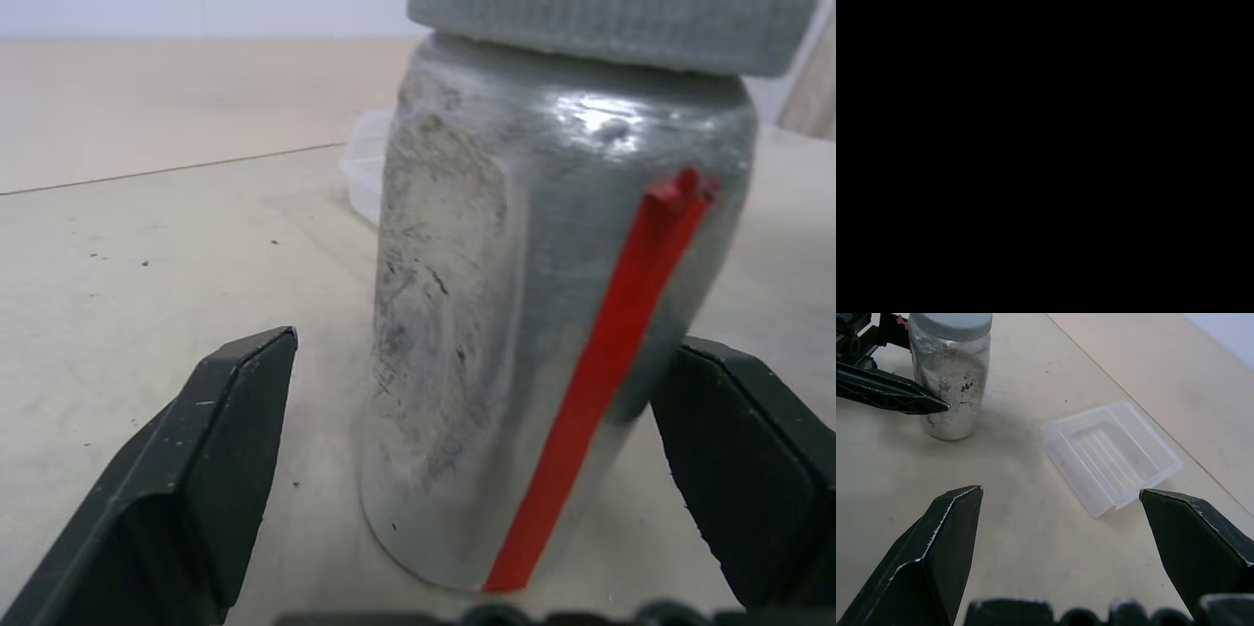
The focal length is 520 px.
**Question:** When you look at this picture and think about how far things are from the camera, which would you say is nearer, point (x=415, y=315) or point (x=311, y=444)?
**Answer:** Point (x=415, y=315).

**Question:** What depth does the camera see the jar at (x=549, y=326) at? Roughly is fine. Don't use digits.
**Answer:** Six centimetres.

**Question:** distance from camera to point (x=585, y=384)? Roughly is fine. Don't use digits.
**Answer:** Seven centimetres.

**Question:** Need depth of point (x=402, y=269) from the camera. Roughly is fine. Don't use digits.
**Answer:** Eight centimetres.

